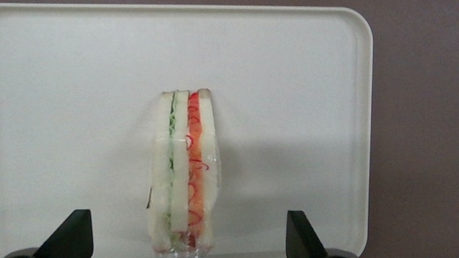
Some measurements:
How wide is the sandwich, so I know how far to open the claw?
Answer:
About 55 mm
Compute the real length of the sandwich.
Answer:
About 142 mm
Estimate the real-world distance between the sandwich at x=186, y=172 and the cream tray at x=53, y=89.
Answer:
About 152 mm
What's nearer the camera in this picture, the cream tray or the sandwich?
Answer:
The sandwich
